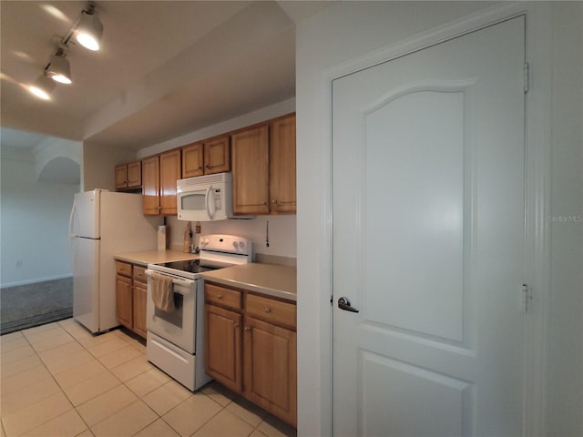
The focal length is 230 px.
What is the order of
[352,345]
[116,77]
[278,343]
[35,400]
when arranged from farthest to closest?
[116,77], [35,400], [278,343], [352,345]

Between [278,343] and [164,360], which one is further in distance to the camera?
[164,360]

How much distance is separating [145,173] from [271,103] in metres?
1.95

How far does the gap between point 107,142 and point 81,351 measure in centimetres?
252

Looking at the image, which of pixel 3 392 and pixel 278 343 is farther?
pixel 3 392

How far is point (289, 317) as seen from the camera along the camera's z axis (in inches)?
54.4

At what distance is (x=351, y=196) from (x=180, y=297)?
160 centimetres

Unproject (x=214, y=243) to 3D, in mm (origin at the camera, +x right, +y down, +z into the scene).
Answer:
(-814, 265, 2443)

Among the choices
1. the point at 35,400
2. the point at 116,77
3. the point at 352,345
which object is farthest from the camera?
the point at 116,77

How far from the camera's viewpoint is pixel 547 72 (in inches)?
28.7

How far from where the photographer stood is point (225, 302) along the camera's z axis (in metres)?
1.68

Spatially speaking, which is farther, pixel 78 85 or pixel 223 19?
pixel 78 85

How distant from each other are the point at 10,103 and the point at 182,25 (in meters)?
2.43

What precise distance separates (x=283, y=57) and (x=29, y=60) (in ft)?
6.80

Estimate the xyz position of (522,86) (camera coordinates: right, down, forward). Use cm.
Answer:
(76, -43, 76)

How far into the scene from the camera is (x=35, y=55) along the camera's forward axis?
179 cm

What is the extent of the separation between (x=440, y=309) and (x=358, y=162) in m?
0.69

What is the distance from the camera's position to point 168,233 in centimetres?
325

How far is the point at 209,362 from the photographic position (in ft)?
5.81

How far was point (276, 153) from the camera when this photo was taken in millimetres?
1817

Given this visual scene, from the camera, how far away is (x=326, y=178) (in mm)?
1142

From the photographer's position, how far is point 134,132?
9.18 ft

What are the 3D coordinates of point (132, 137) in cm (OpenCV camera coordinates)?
(-203, -104, 295)
